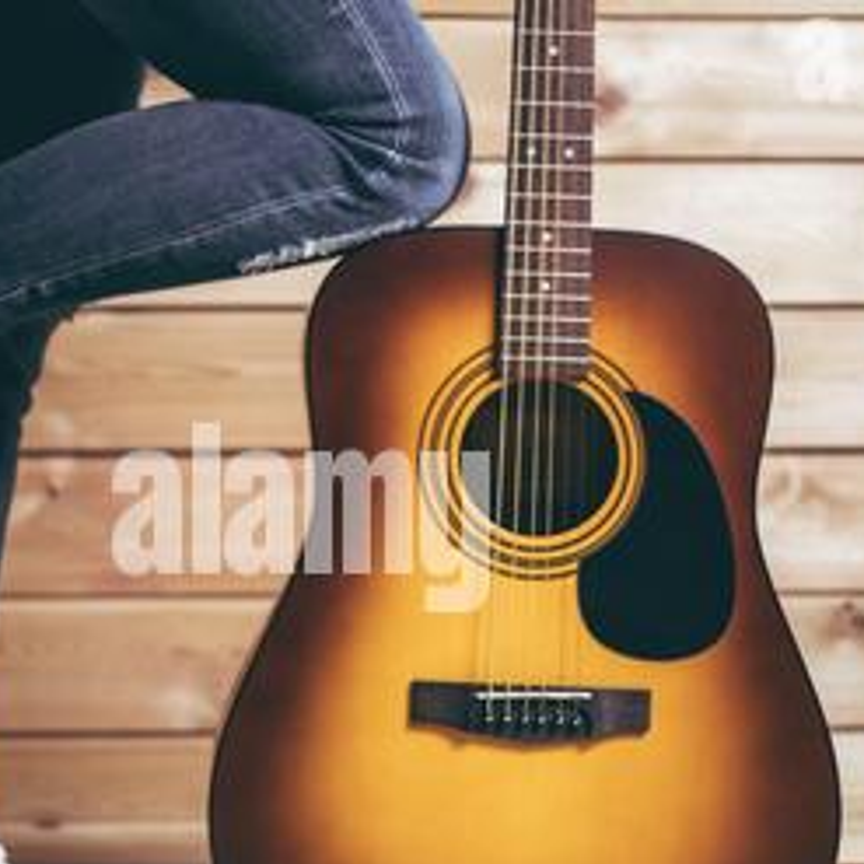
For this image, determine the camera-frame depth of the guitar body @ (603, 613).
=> 2.16 m
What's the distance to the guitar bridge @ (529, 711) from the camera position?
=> 2.15 m
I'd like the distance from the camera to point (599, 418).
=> 2.17 m
